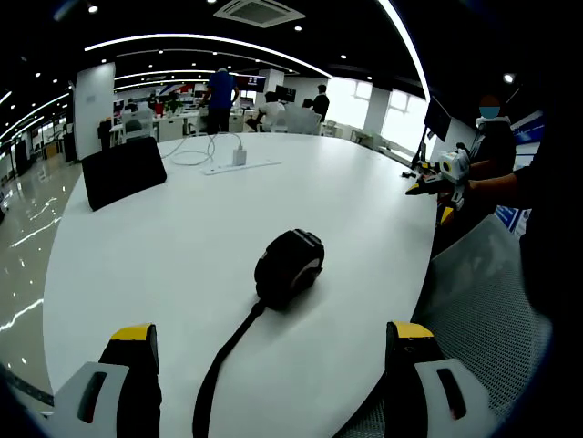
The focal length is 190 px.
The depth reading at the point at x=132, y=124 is 76.0 inches.
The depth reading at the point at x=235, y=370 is 6.0 inches.
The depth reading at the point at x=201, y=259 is 10.5 inches.
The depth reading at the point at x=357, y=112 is 186.0 inches.
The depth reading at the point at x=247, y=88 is 133.6 inches.
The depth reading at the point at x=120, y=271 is 8.3 inches.
